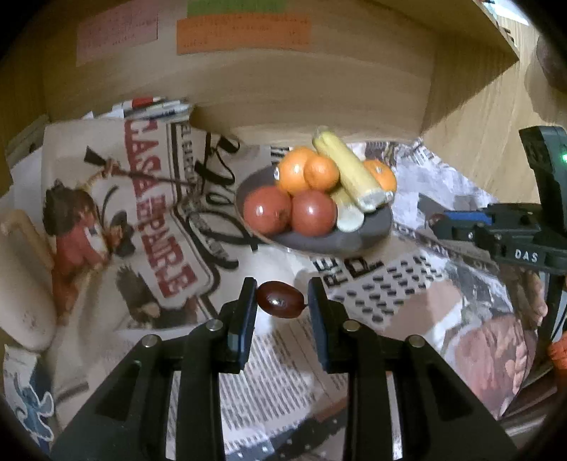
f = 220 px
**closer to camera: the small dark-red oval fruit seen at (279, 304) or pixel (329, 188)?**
the small dark-red oval fruit seen at (279, 304)

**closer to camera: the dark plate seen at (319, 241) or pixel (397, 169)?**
the dark plate seen at (319, 241)

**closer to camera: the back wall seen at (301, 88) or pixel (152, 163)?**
pixel (152, 163)

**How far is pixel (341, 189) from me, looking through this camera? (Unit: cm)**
24.0 centimeters

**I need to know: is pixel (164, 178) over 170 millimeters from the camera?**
yes

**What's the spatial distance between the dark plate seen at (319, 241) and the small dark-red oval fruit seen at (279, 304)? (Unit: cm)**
11.8 centimeters

